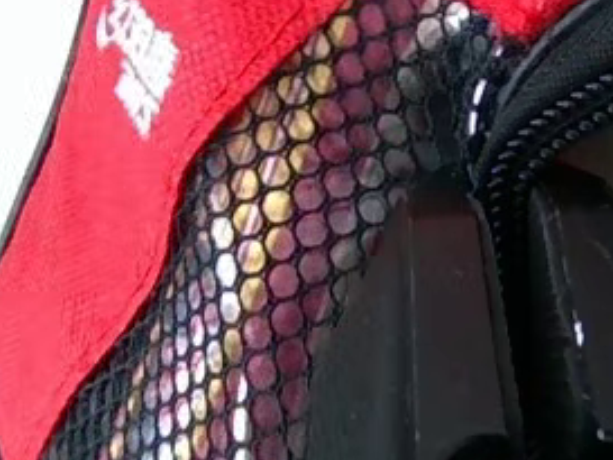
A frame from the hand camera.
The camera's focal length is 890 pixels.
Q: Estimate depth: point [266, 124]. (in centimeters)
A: 10.7 centimeters.
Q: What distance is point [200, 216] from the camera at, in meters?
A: About 0.115 meters from the camera.
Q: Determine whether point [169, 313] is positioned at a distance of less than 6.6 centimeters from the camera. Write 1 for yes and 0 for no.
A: 0
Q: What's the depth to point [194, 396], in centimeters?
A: 11.5 centimeters from the camera.
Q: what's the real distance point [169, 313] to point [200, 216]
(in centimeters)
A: My estimate is 1.4 centimeters.
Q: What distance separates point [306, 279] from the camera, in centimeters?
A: The camera is 10.3 centimeters from point [306, 279].
